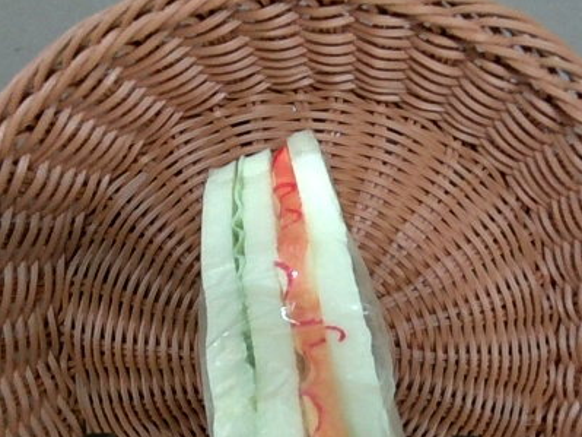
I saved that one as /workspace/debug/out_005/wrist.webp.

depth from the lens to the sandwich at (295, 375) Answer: Approximately 14.9 cm.
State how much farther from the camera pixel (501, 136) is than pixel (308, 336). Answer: Approximately 6.5 cm.
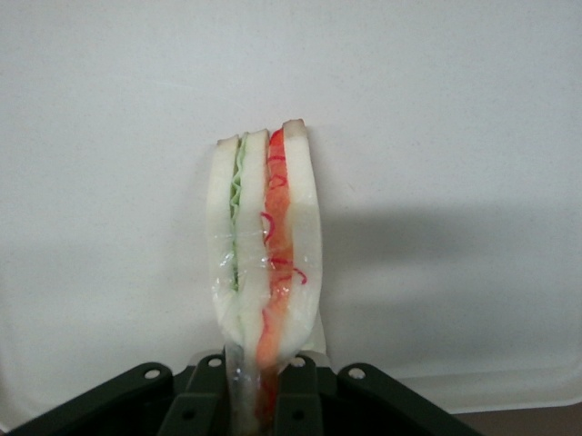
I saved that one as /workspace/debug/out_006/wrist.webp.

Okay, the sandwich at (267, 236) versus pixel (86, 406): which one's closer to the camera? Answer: Pixel (86, 406).
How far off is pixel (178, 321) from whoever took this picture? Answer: Approximately 21.1 cm.
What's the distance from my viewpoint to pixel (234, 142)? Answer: Approximately 16.8 cm.
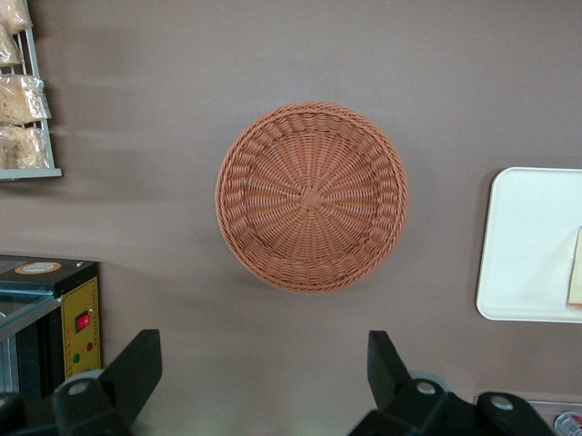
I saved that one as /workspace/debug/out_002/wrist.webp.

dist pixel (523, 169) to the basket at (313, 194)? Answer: Approximately 34.6 cm.
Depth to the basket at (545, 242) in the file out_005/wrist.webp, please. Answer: Approximately 23.7 cm.
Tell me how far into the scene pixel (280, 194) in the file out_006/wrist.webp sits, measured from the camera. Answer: Approximately 14.5 cm.
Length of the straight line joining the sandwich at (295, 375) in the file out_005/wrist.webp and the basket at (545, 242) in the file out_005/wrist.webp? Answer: Approximately 14.3 cm.
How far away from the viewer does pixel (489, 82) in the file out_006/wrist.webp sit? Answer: Approximately 18.6 cm.
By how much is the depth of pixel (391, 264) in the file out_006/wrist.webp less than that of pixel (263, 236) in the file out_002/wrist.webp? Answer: 38.9 cm.
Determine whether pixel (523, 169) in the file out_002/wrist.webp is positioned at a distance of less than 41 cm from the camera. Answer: No.
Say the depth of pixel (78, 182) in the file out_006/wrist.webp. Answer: Approximately 19.8 cm.
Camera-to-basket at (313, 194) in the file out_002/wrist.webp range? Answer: Approximately 57.6 cm.
